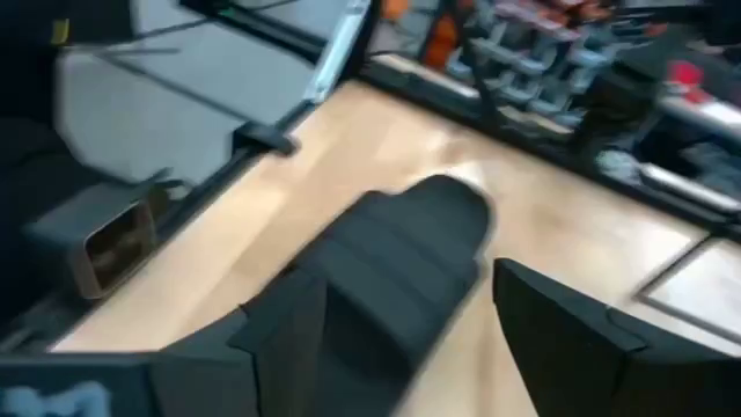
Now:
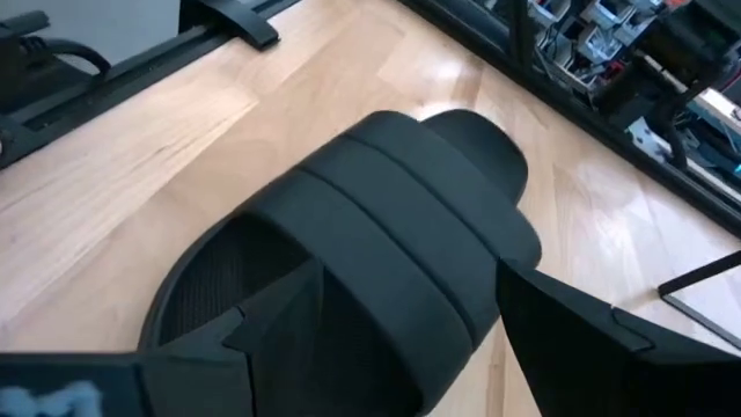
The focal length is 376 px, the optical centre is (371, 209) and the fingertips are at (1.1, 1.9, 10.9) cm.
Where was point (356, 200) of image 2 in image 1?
[357, 247]
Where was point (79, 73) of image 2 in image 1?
[175, 198]
